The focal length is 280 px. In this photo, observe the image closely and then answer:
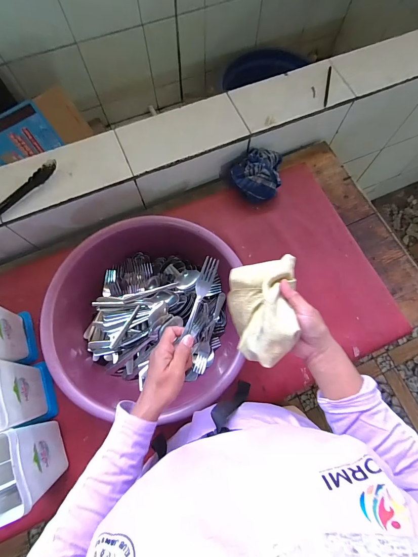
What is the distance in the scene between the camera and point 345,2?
5.165 feet

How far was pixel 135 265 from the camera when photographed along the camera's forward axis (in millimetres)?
651

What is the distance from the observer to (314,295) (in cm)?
67.5

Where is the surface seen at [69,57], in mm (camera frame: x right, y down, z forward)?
(-628, -997, 1273)

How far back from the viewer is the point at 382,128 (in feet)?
3.34

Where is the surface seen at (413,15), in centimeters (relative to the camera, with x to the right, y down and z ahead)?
(96.5, -124.4, 133.5)

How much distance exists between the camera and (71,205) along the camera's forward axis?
653 mm

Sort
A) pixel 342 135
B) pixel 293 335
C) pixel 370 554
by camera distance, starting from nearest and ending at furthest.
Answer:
pixel 370 554, pixel 293 335, pixel 342 135

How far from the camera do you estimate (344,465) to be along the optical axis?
25.4 cm

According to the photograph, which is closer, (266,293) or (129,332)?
(266,293)

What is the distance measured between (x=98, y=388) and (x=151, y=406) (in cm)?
28.1

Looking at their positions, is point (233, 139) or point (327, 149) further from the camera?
point (327, 149)

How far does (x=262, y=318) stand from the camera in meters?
0.38

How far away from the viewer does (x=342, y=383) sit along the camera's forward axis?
0.37m

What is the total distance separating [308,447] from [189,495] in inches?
4.87

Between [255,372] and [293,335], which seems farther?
[255,372]

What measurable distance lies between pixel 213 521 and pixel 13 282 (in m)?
0.71

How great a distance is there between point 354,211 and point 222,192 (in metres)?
0.35

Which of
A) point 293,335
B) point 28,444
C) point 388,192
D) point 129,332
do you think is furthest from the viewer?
point 388,192

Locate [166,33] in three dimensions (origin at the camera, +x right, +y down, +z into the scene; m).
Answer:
(-0.203, -1.169, 1.345)

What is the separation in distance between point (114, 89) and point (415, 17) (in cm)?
149.0

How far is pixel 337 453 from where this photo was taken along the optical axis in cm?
26.6

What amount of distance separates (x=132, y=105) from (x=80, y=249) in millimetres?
1376
